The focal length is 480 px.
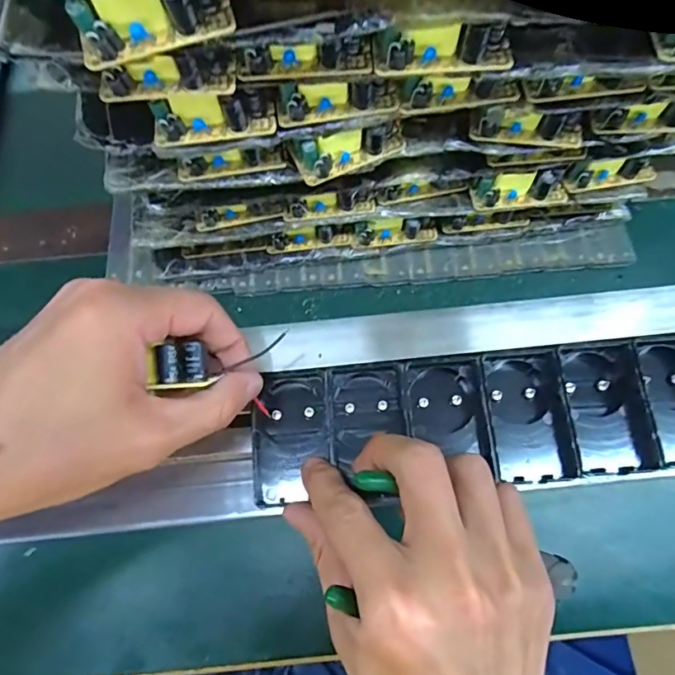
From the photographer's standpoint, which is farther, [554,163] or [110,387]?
[554,163]

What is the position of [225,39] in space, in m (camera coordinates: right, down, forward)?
(-0.046, -0.124, 0.200)

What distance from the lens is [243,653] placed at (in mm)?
298

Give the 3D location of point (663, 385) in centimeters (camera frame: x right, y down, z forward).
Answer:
(19.4, 2.9, 28.6)

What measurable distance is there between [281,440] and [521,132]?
229 millimetres

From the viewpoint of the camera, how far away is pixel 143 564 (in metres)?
0.335

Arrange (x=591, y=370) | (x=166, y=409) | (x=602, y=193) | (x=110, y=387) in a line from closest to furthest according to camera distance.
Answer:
(x=110, y=387)
(x=166, y=409)
(x=591, y=370)
(x=602, y=193)

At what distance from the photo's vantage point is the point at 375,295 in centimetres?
36.8

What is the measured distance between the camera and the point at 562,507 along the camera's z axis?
310 millimetres

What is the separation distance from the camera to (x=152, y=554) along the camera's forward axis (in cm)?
33.6

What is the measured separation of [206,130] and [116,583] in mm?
303

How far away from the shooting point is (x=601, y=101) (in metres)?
0.256

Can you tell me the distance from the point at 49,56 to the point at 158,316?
4.67 inches

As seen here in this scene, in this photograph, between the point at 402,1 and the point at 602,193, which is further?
the point at 602,193

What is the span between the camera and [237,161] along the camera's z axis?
0.923ft

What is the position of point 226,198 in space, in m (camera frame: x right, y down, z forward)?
(-0.071, -0.089, 0.308)

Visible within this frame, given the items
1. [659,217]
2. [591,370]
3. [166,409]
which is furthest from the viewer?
[659,217]

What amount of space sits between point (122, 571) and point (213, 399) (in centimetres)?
19.9

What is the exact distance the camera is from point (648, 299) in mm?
290

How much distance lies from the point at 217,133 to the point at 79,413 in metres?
0.157

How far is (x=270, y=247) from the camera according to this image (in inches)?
14.14

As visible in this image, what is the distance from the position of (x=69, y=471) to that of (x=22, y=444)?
19 mm

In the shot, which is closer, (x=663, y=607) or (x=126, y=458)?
(x=126, y=458)
